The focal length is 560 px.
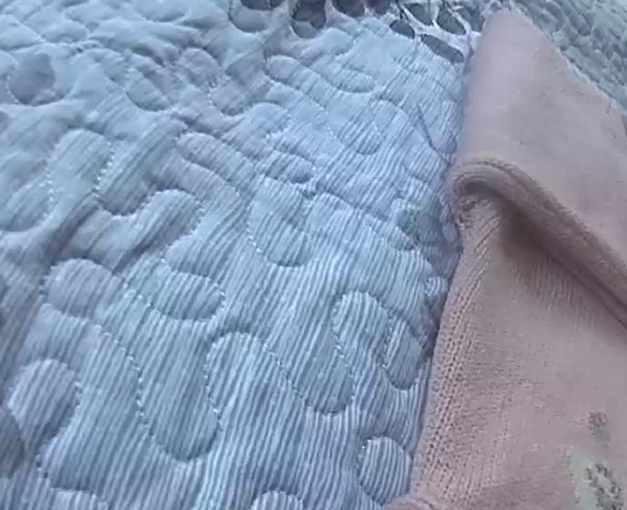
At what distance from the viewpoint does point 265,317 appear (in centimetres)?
15.6

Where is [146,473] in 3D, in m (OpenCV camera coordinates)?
(-0.042, 0.048, 0.122)

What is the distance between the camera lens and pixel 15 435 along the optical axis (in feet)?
0.371

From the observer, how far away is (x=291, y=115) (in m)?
0.206

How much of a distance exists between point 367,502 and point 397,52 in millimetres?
205

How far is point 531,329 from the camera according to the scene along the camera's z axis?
19.2 centimetres

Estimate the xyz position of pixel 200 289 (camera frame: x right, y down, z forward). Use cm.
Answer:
(-3.2, 0.8, 15.3)

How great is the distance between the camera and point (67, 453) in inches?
4.60

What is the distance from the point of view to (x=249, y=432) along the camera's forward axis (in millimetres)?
136

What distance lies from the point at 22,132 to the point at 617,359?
238 mm

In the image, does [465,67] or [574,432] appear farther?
[465,67]

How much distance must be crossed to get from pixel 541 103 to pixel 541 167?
0.052 m

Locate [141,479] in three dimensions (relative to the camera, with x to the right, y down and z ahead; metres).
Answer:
(-0.043, 0.049, 0.121)

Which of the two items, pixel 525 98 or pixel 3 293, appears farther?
pixel 525 98

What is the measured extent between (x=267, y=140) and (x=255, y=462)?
0.110 meters

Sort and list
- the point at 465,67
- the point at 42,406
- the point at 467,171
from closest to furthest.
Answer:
1. the point at 42,406
2. the point at 467,171
3. the point at 465,67

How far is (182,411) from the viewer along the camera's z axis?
13.3cm

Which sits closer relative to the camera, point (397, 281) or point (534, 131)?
point (397, 281)

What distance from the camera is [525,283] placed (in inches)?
7.96

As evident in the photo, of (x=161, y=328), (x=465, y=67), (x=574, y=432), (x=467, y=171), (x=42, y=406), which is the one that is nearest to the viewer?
(x=42, y=406)

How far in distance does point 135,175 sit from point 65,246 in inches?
1.26

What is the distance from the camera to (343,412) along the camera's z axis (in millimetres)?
150

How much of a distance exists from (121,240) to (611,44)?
1.303 feet
